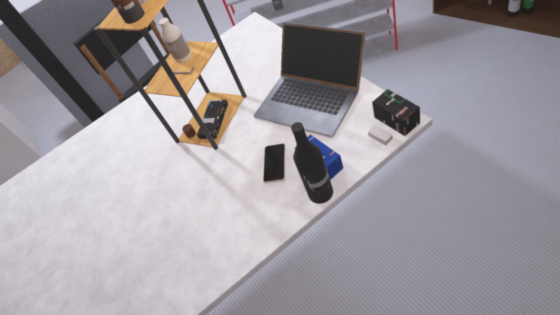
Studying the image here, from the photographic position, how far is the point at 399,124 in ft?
4.267

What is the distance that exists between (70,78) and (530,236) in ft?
7.451

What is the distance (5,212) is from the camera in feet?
5.231

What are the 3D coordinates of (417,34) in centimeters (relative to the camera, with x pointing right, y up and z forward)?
(86.5, 77.4, 274.7)

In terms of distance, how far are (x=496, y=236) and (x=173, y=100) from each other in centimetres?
146.6

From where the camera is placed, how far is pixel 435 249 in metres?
1.898

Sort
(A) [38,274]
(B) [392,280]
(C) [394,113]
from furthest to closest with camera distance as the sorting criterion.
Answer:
(B) [392,280] > (A) [38,274] > (C) [394,113]

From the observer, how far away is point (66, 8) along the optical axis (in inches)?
87.31

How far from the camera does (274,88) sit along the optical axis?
159.5cm

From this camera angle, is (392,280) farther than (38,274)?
Yes

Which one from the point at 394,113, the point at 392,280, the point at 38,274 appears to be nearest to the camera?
the point at 394,113

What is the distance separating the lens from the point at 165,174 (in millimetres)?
1498

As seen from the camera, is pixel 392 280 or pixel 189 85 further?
pixel 392 280

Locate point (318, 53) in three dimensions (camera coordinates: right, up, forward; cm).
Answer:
(13.3, 36.1, 151.1)

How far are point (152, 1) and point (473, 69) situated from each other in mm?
1910

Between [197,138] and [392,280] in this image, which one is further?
[392,280]

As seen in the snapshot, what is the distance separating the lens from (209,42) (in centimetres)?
145.1

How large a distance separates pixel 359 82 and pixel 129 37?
55.14 inches

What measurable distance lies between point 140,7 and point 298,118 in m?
0.597

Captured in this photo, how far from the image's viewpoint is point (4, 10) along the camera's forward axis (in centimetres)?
189.0

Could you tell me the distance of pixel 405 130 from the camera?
1309 mm

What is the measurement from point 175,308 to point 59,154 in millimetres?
897

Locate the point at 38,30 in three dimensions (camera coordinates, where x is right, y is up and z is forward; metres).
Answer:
(-1.218, 0.641, 2.196)
